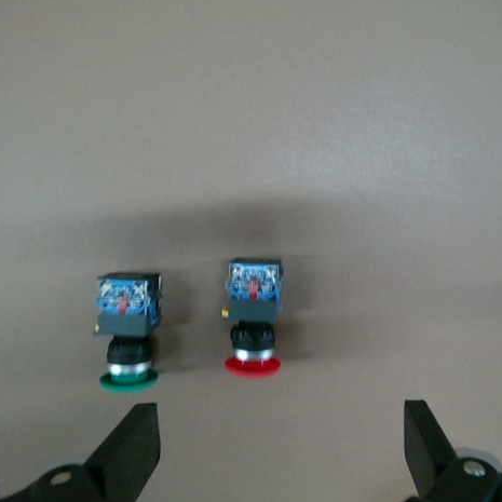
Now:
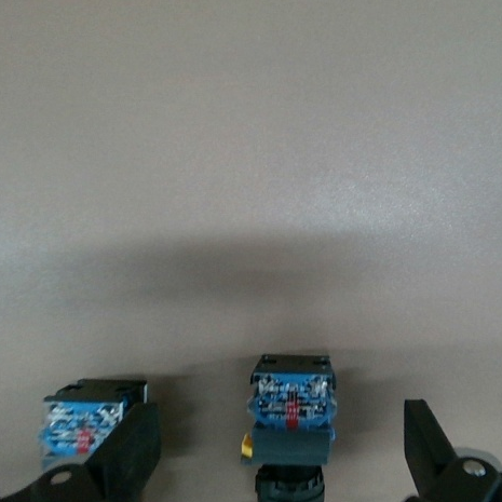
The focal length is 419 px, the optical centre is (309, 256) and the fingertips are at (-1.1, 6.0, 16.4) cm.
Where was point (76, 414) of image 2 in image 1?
[118, 287]
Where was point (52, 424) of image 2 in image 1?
[103, 293]
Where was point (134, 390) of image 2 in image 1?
[153, 276]
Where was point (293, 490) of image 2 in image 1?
[253, 336]
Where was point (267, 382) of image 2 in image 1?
[237, 269]
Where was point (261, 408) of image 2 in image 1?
[234, 286]
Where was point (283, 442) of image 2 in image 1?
[247, 307]
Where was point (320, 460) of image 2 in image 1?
[269, 318]
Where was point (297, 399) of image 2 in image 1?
[256, 280]
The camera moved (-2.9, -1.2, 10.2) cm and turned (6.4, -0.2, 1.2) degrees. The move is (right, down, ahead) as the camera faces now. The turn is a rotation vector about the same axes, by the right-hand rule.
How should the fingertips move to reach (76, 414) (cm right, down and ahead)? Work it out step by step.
In image 1: (118, 287)
Lens distortion: small
Without the rotation = (118, 287) rotated by (-6.4, 0.2, -1.2) degrees = (118, 339)
Disparity in y = 339 - 414 = -75 px
Pixels from centre = 339 - 256 = 83 px
Depth = (focal length * move down - pixels from centre * move ahead) / disparity = (419 * (-1.2) - 83 * 10.2) / (-75) = (-502.8 - 846.6) / (-75) = -1349.4 / (-75) = 18.0 cm
Right of the camera = (x - centre x) * depth / focal length = (76 - 309) * 18.0 / 419 = -10.0 cm
Down from the camera = (y - centre y) * depth / focal length = (414 - 256) * 18.0 / 419 = 6.8 cm
Offset = (right, down, depth) - fingertips = (-10.0, 6.8, 18.0) - (-1.1, 6.0, 16.4) = (-8.9, 0.8, 1.6) cm
Between the fingers? no
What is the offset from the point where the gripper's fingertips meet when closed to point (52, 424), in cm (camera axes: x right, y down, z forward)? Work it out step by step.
In image 1: (103, 293)
Lens distortion: small
Without the rotation = (103, 293) rotated by (-6.4, 0.2, -1.2) degrees = (103, 345)
Disparity in y = 345 - 424 = -79 px
Pixels from centre = 345 - 256 = 89 px
Depth = (focal length * move down - pixels from centre * move ahead) / disparity = (419 * (-1.2) - 89 * 10.2) / (-79) = (-502.8 - 907.8) / (-79) = -1410.6 / (-79) = 17.9 cm
Right of the camera: about -11.2 cm
Down from the camera: about 7.2 cm
Offset = (right, down, depth) - fingertips = (-11.2, 7.2, 17.9) - (-1.1, 6.0, 16.4) = (-10.1, 1.2, 1.5) cm
Between the fingers? no
